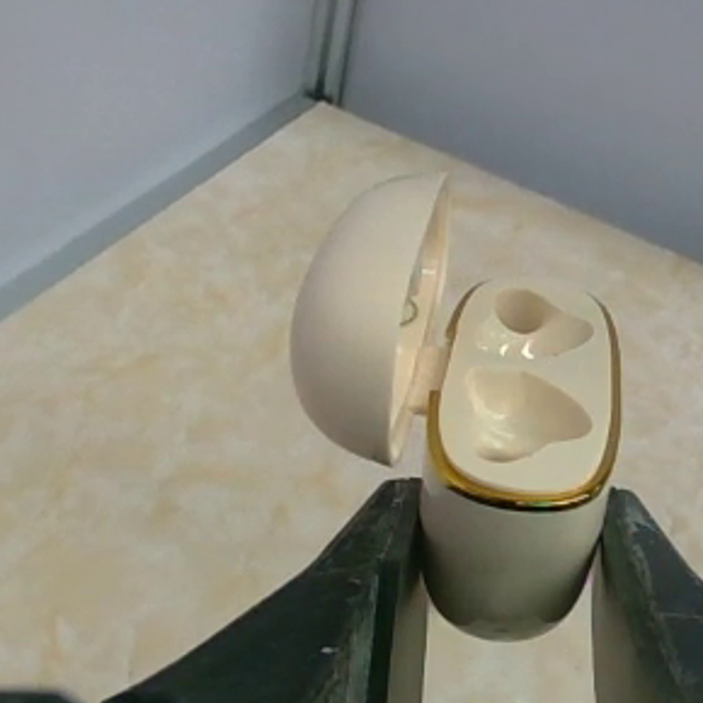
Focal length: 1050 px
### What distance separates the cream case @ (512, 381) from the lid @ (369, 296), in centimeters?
2.1

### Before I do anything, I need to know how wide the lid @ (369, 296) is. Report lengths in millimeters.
16

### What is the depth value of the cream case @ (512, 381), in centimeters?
12.6

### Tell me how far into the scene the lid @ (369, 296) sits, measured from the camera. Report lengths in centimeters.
11.6

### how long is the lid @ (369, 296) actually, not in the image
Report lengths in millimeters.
33

